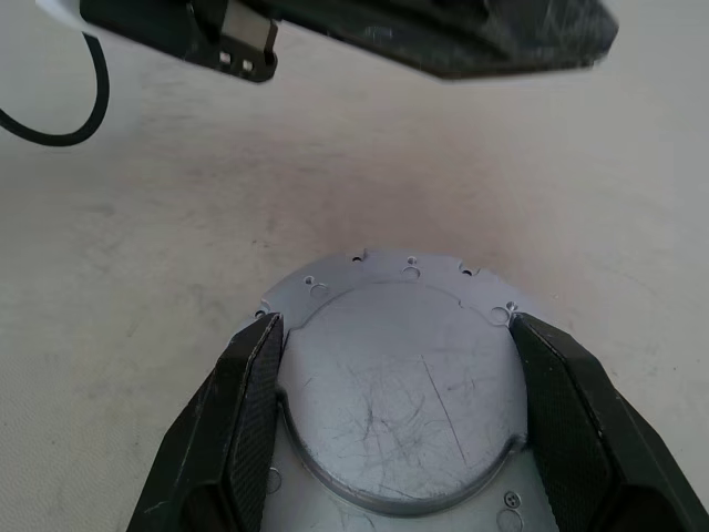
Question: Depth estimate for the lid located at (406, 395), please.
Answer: 9.2 centimeters

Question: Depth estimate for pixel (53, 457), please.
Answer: 11.6 centimeters

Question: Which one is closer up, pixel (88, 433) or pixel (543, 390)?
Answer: pixel (543, 390)

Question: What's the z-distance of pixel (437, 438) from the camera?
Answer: 8.6 centimeters

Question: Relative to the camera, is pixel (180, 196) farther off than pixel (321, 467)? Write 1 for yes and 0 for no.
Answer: 1

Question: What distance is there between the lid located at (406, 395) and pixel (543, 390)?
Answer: 2.7 centimeters

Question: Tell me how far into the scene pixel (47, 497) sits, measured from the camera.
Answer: 11.0 centimeters

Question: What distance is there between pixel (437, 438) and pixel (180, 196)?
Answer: 14.4 centimeters

